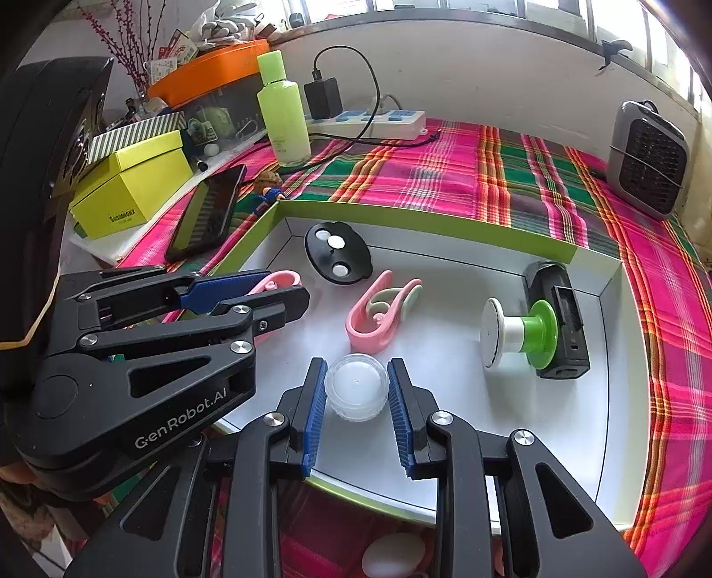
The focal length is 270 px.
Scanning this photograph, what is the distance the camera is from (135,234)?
308mm

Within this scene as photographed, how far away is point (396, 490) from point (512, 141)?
425 millimetres

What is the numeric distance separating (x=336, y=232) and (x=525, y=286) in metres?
0.126

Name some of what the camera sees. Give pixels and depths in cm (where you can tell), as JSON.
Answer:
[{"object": "white-green spool", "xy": [520, 331], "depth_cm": 10.4}, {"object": "small clear round jar", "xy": [356, 391]}, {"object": "green bottle", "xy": [285, 111], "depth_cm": 25.7}, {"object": "black oval disc", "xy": [337, 258], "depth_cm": 16.4}, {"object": "grey fan", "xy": [645, 164]}, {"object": "black phone", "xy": [206, 218], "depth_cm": 25.0}]

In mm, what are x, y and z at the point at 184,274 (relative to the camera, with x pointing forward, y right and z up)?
(124, -89, 13)

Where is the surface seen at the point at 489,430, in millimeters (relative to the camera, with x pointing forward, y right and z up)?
(105, 63, -61)

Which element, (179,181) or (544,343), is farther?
(179,181)

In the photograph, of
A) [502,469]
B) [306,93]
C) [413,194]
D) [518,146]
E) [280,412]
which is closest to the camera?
[502,469]

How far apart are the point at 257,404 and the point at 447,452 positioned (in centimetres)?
10.3

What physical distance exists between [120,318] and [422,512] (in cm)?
15.8

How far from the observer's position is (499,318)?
0.339ft

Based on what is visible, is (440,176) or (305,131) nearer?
(440,176)

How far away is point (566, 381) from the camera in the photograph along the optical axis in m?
0.107

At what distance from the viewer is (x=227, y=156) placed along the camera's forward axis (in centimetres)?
42.5

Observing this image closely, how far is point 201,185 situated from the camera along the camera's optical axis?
1.004ft

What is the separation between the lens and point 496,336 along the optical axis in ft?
0.340

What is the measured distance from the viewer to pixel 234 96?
1.277 ft

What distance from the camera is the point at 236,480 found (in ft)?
0.166
